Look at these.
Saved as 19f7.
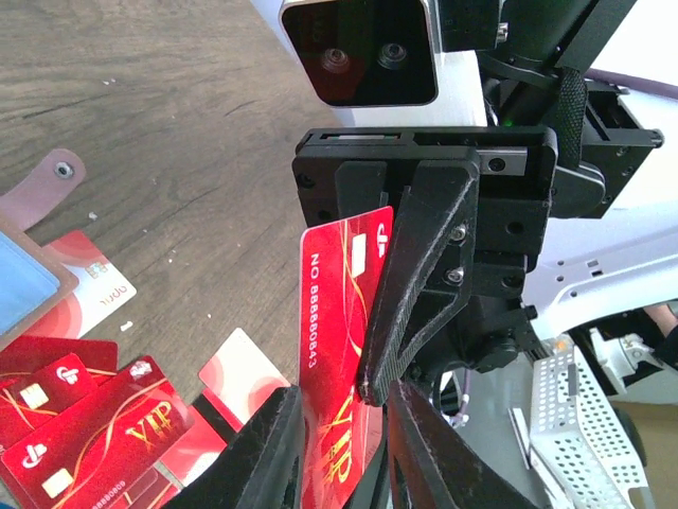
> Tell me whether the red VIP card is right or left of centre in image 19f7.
left
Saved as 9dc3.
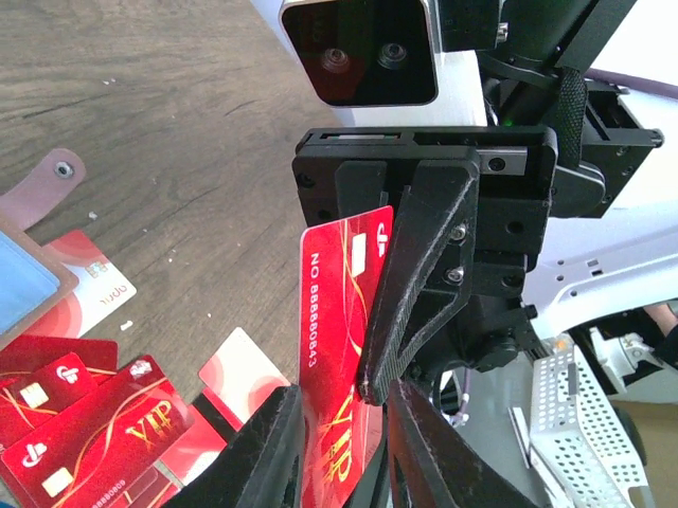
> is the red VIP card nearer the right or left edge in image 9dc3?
left
